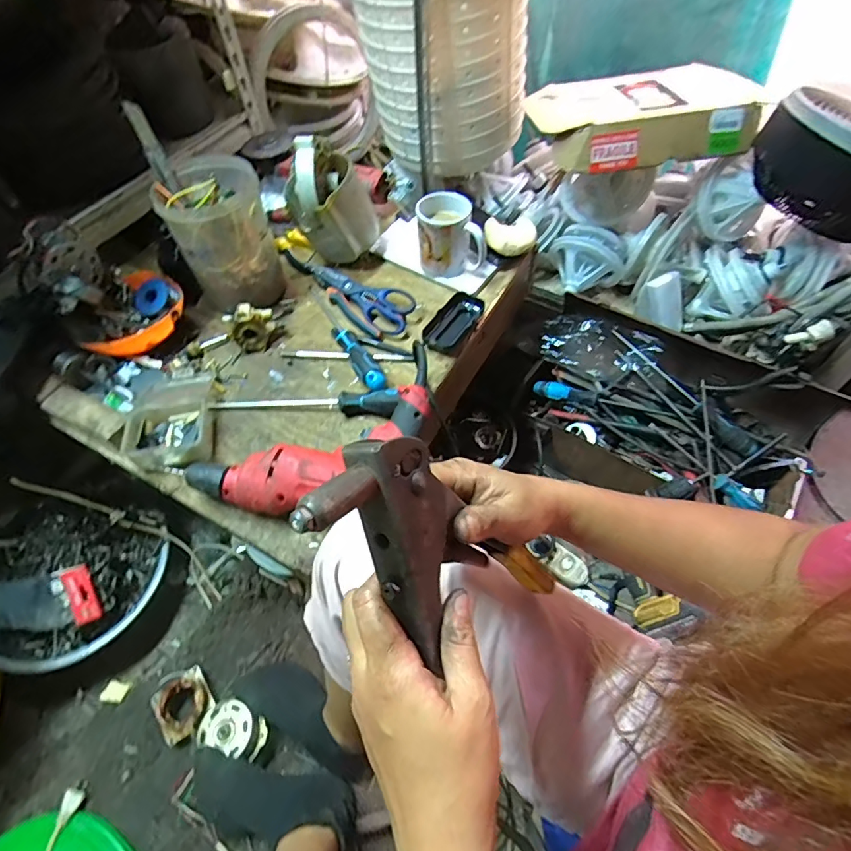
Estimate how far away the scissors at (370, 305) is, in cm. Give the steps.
Edge pixels: (312, 274), (416, 307)
Real size across the line of sight ≈ 16.9 cm
Size in the image = √((416 - 312)² + (307 - 274)²) = 109 px
Focal length ≈ 490 px
Distance = focal length · real size / size in the image = 490 · 16.9 / 109 = 76.0 cm
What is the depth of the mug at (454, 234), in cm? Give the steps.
Edge pixels: (448, 191), (448, 278)
Real size across the line of sight ≈ 13.6 cm
Size in the image = 278 - 191 = 87 px
Distance = focal length · real size / size in the image = 490 · 13.6 / 87 = 76.6 cm
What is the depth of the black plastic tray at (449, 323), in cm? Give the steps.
Edge pixels: (474, 296), (432, 350)
Real size across the line of sight ≈ 10.0 cm
Size in the image = √((474 - 432)² + (350 - 296)²) = 68 px
Distance = focal length · real size / size in the image = 490 · 10.0 / 68 = 72.1 cm
